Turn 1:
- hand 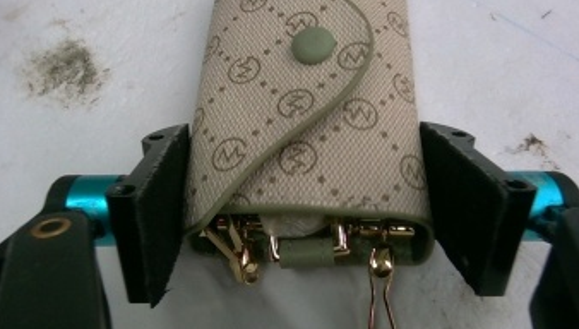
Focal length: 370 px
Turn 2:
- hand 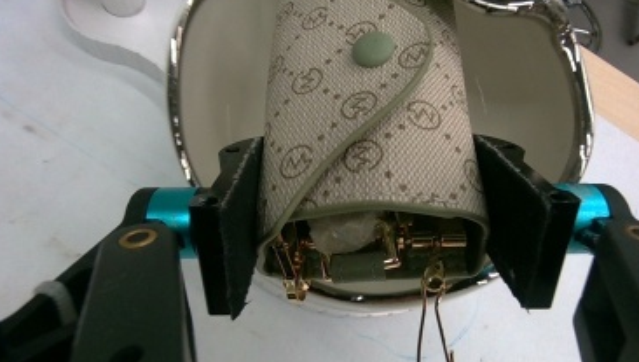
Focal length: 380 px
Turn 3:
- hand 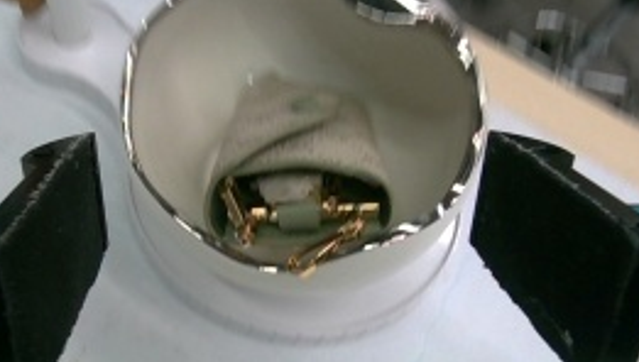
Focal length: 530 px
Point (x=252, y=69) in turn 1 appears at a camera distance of 3.5 inches.
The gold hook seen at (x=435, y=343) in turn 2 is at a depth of 7.0 inches.
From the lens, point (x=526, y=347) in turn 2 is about 7.3 inches away.
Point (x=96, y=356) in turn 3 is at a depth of 8.1 inches.
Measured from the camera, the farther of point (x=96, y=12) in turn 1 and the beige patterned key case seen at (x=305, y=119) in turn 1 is point (x=96, y=12) in turn 1.
